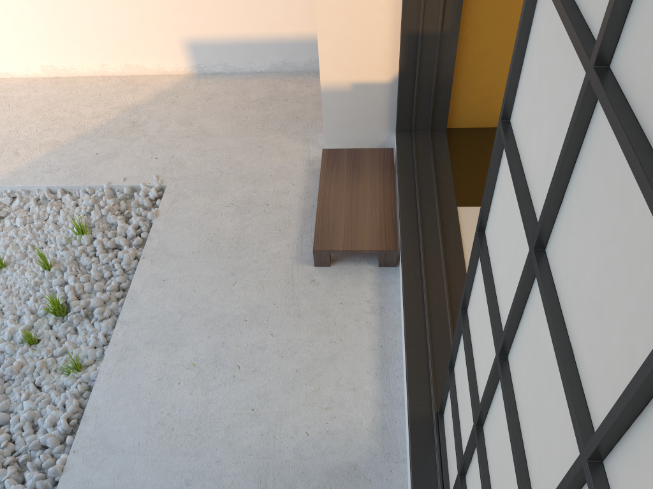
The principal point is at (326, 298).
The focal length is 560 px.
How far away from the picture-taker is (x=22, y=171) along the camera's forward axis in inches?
117

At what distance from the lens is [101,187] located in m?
2.86

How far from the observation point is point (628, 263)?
0.52 m

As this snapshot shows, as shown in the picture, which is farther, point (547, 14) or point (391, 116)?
point (391, 116)

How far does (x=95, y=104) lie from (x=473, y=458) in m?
3.08

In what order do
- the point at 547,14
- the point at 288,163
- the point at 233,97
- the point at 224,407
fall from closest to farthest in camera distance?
the point at 547,14, the point at 224,407, the point at 288,163, the point at 233,97

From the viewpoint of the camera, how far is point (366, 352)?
83.4 inches

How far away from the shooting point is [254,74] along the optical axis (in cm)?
347

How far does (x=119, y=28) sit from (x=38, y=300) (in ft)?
6.09

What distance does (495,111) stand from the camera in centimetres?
270

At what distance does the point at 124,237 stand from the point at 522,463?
2195 mm

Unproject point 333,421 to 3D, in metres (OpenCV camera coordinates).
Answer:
(0.03, 0.43, 1.94)

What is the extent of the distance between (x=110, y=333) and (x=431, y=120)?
175 cm

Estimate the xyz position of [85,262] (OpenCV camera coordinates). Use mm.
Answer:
(-1065, -155, 2490)

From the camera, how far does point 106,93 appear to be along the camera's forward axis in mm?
3420

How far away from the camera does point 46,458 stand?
1916 millimetres

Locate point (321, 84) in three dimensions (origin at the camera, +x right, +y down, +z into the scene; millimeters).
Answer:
(-22, -1002, 2642)

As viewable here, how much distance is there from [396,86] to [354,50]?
0.26m

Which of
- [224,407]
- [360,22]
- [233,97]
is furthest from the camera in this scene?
[233,97]

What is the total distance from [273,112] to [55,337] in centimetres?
172

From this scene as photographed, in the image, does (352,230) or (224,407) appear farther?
(352,230)

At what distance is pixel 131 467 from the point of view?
1.87 meters
